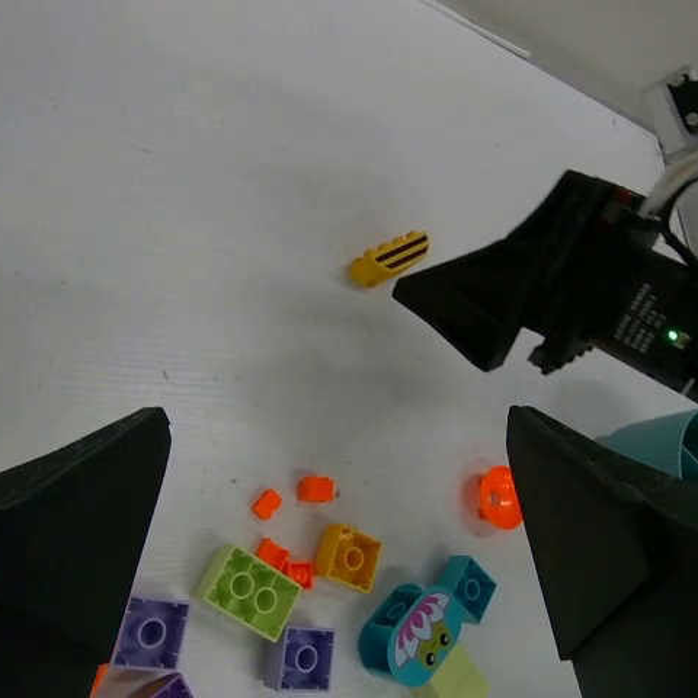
Query: need distance the orange disc located at <499, 502> to the orange stud located at <266, 505>
Result: 18.1 centimeters.
Query: What is the real-world size of the lime green brick located at <240, 585> at its longest?
Result: 5.0 centimeters.
Query: which of the lime green brick located at <240, 585> and the orange disc located at <499, 502> does the camera see from farther away
Result: The orange disc.
Query: How far into the scene is the orange stud located at <266, 505>, counting from the camera?
Result: 33.4 centimeters.
